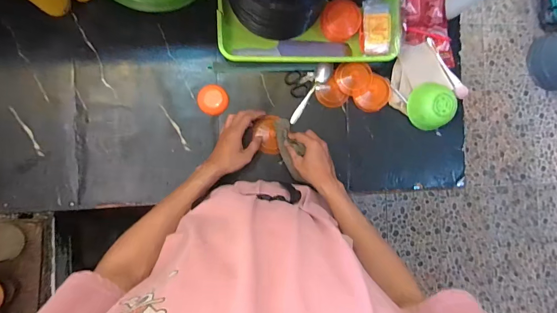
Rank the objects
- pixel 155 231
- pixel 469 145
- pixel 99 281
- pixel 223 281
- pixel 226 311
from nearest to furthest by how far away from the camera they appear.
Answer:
pixel 226 311, pixel 223 281, pixel 99 281, pixel 155 231, pixel 469 145

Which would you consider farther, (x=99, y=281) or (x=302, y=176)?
(x=302, y=176)

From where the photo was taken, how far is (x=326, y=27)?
2.279ft

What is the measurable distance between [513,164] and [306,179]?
1.537 m

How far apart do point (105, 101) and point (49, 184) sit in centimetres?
20.9

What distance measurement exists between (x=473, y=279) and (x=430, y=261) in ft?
0.817

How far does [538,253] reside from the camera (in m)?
1.614

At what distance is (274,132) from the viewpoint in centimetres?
67.0

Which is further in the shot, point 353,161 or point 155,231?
point 353,161

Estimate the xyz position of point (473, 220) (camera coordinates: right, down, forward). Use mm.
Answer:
(1014, 332, 1578)

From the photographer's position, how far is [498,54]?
62.72 inches

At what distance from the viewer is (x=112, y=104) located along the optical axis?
2.124 ft

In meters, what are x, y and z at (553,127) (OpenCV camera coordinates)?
(1.480, -0.159, 1.628)

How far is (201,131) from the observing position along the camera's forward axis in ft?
2.209

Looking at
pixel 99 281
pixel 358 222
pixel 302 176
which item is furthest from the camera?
pixel 302 176

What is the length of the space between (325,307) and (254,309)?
6.0cm

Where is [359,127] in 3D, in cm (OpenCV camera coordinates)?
(19.1, -6.8, 71.5)

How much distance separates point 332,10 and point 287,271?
59.2cm

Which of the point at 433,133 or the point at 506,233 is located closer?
the point at 433,133

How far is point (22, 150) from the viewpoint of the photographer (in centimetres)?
62.4

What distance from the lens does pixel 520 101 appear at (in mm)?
1609

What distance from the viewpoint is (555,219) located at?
1630mm

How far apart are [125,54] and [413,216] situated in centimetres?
146.0
